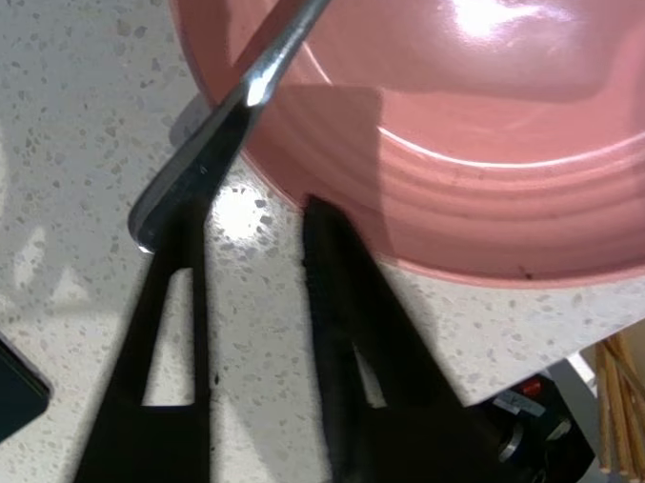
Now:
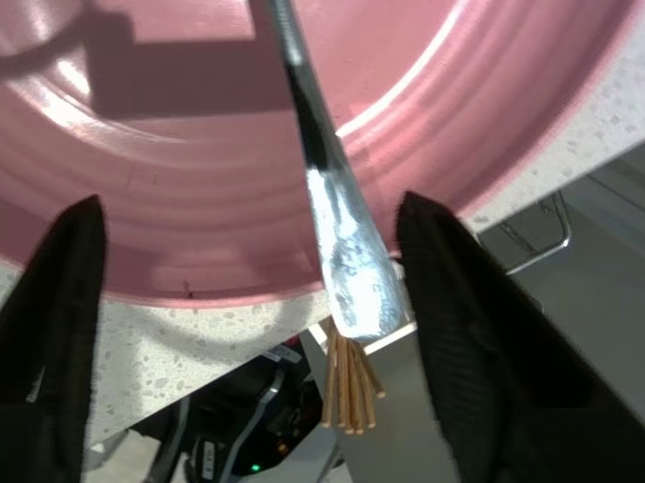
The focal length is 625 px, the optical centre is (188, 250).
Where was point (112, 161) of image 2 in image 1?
[441, 162]
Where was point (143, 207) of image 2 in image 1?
[470, 201]
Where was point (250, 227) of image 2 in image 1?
[579, 214]
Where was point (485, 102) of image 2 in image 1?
out of view
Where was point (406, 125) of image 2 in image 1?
out of view
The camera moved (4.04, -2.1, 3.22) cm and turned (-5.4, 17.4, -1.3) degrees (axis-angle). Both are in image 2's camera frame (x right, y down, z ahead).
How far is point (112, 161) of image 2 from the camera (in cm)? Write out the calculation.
In image 1: (441, 162)
Lens distortion: small
Without the rotation = (441, 162) rotated by (5.4, -17.4, 1.3) degrees = (243, 112)
Disparity in x = 243 - 112 = 131 px
Pixels from centre = 243 - 188 = 55 px
Depth = (focal length · move right - pixels from centre · move ahead) / disparity = (625 · 4.04 - 55 · 3.22) / 131 = (2525 - 177.1) / 131 = 2347.9 / 131 = 17.9 cm
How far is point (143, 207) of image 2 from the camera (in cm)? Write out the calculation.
In image 1: (470, 201)
Lens distortion: small
Without the rotation = (470, 201) rotated by (5.4, -17.4, 1.3) degrees = (267, 151)
Disparity in x = 267 - 143 = 124 px
Pixels from centre = 267 - 188 = 79 px
Depth = (focal length · move right - pixels from centre · move ahead) / disparity = (625 · 4.04 - 79 · 3.22) / 124 = (2525 - 254.38) / 124 = 2270.62 / 124 = 18.3 cm
